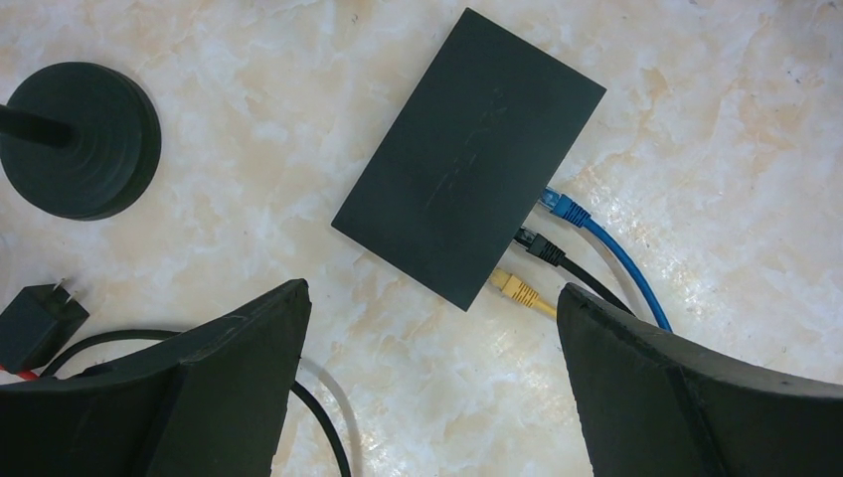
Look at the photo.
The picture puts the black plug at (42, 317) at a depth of 27.8 centimetres.
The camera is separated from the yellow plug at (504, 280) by 26.7 centimetres.
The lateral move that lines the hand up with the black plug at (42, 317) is 25.3 centimetres left.
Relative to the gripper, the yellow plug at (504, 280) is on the right.
